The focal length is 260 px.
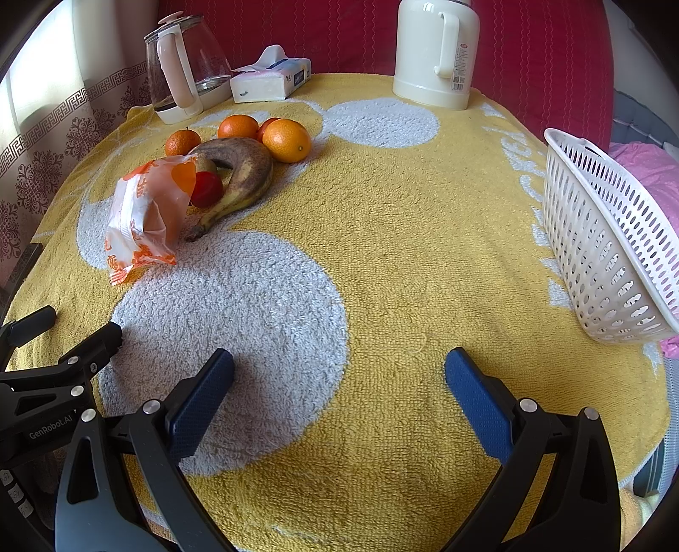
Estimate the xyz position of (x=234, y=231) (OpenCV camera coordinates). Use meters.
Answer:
(-0.066, -0.031, 0.159)

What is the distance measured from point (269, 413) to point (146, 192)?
137 mm

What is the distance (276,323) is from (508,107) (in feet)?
2.97

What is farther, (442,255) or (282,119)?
(282,119)

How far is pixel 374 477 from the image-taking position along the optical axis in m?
0.08

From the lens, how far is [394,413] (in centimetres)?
9.6

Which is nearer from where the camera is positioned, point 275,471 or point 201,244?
point 275,471

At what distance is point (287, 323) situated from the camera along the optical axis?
0.12 m

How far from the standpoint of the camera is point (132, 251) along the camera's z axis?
0.12 meters

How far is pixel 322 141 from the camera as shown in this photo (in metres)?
0.22

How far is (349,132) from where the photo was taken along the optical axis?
0.23 meters

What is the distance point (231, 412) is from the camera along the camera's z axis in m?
0.10

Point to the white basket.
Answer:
(602, 237)

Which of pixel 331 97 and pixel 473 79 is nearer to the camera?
pixel 331 97

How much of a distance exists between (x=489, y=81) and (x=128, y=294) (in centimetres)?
94.0

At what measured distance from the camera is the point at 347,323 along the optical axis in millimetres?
121

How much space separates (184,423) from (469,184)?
233 mm

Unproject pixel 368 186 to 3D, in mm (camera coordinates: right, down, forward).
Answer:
(24, -67, 180)
